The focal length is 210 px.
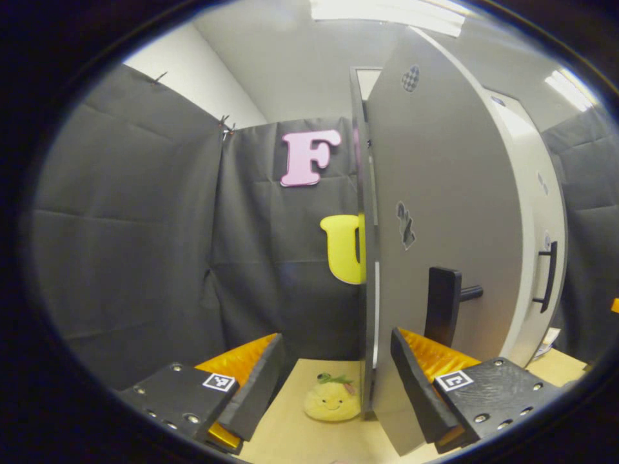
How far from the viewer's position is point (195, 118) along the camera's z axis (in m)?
0.808

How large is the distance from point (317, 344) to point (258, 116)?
286.9cm

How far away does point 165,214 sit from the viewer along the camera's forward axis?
2.272 feet

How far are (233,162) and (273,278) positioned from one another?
0.722m

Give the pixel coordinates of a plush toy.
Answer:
[331, 399]

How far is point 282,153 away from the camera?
3.288ft

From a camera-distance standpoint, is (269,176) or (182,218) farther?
(269,176)

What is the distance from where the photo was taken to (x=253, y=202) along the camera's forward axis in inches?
38.42

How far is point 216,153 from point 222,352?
3.940ft

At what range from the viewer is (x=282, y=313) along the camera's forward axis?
2.950 ft

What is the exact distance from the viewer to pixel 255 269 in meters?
0.923

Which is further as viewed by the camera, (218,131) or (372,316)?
(218,131)

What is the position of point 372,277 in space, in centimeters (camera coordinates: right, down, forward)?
(10.2, 8.6, 32.1)

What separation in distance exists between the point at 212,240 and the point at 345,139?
89.4 cm

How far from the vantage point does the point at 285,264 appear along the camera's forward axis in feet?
3.033

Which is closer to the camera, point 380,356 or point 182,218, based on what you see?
point 380,356

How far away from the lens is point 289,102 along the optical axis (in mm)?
2215

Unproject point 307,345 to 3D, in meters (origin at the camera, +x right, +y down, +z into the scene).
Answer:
(-0.028, 0.638, 0.886)
